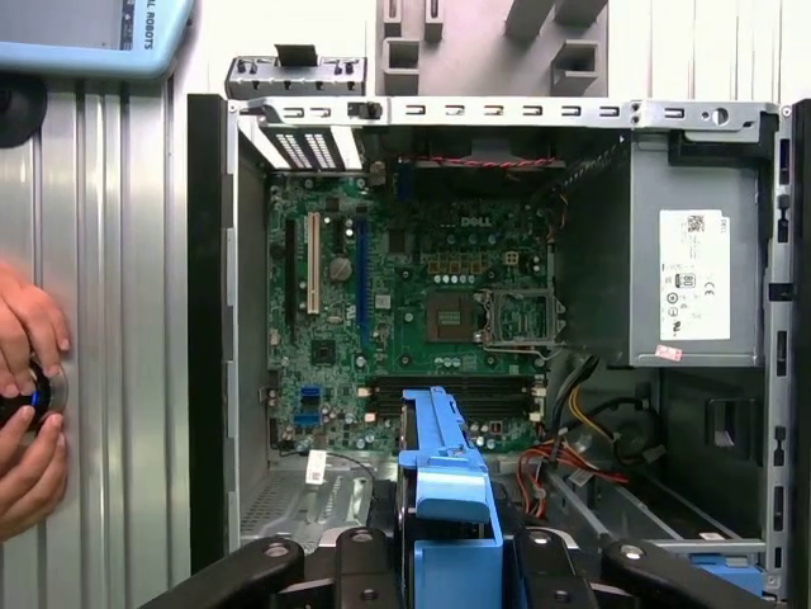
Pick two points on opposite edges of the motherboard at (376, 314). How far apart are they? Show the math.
True size: about 24.8 cm
Endpoints: (268, 314), (558, 314)
Size in pixels = 558 - 268 = 290 px
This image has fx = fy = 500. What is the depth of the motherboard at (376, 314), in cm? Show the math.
Distance = focal length * true size / size in pixels = 500 * 24.8 / 290 = 42.8 cm
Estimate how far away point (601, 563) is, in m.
0.106
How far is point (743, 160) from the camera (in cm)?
29.3
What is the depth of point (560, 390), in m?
0.445
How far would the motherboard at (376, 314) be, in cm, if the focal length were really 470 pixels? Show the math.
Distance = focal length * true size / size in pixels = 470 * 24.8 / 290 = 40.2 cm
